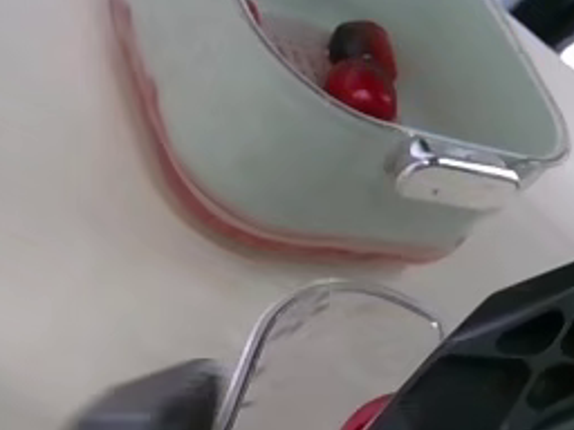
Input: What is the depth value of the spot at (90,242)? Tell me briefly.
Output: Approximately 274 mm.
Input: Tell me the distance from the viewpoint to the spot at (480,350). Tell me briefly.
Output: It's about 113 mm away.
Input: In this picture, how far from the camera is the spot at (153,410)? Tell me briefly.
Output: Close to 76 mm.
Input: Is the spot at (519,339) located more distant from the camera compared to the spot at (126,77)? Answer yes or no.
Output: No
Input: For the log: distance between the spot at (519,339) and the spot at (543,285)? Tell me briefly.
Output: About 8 mm apart.
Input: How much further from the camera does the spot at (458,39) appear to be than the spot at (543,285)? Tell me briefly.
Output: About 273 mm.
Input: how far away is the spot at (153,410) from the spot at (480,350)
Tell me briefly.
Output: roughly 52 mm
